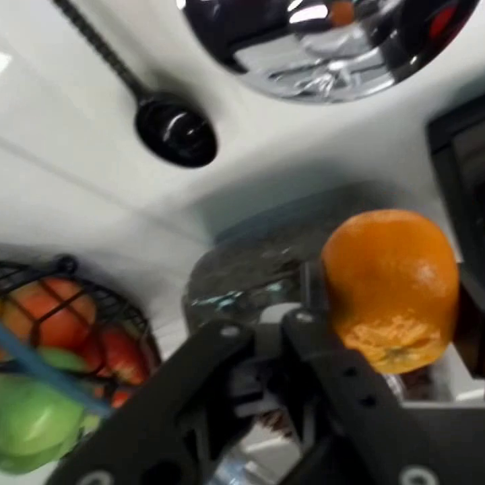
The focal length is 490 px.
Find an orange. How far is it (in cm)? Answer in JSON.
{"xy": [389, 261], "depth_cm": 14.3}
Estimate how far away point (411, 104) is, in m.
0.292
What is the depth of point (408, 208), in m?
0.389
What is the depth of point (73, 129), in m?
0.275
